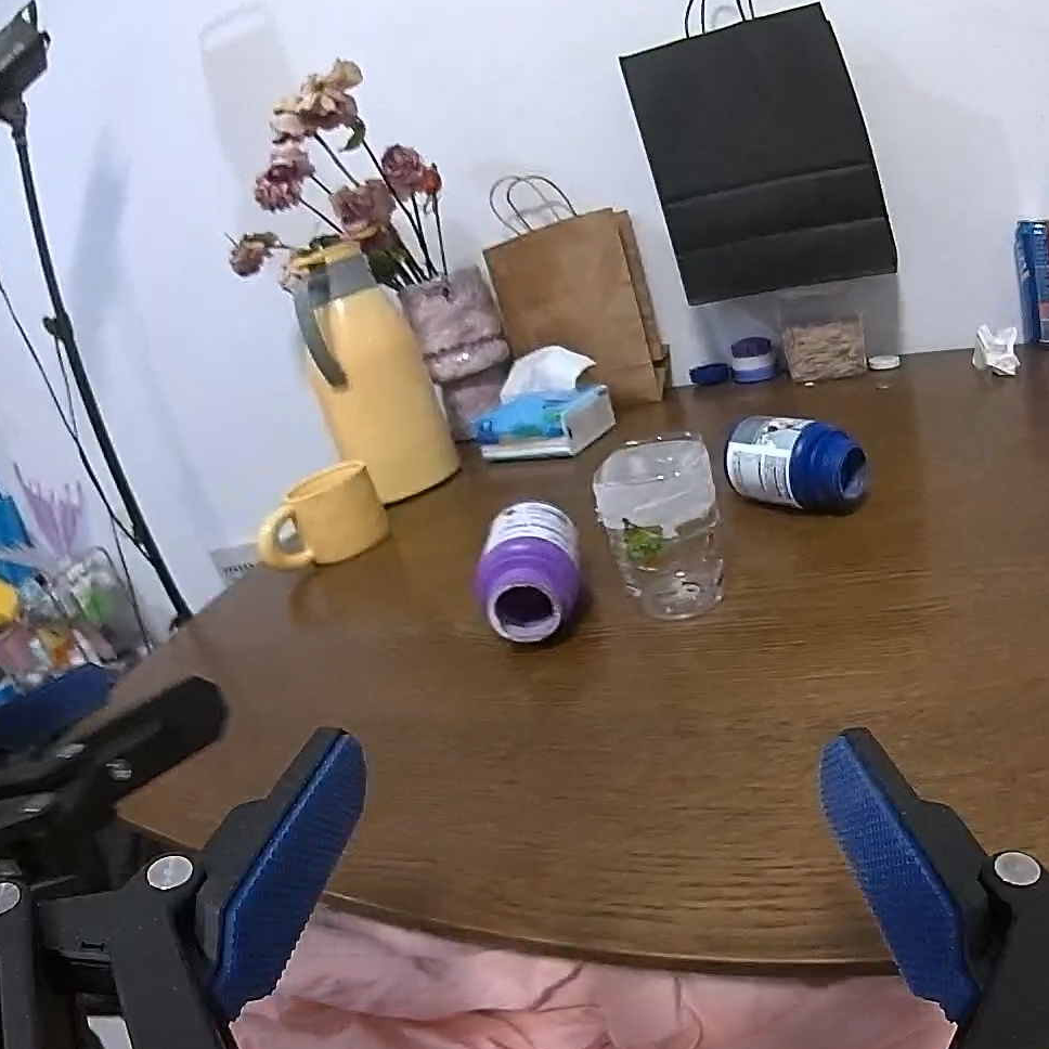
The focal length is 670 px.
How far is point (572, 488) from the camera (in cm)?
63.9
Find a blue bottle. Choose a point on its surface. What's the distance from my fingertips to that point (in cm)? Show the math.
Where the fingertips would meet: pixel (600, 734), depth ≈ 12.9 cm
Blue bottle: pixel (793, 464), depth ≈ 42.9 cm
Forward = object depth - fingertip depth = 42.9 - 12.9 = 30.0 cm
Right of the fingertips ≈ 13.2 cm
Down from the fingertips ≈ -9.4 cm
Straight-line distance = √(forward² + right² + down²) = √(30.0² + 13.2² + (-9.4)²) = 34.1 cm
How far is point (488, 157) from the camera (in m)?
0.816
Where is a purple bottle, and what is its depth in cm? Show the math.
Pixel: (533, 570)
Edge pixels: (474, 579), (580, 567)
Span in pixels = √((580 - 474)² + (579 - 567)²) = 107 px
Actual span ≈ 6.3 cm
Distance = focal length · actual span / span in pixels = 670 · 6.3 / 107 = 39.4 cm
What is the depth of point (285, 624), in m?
0.534
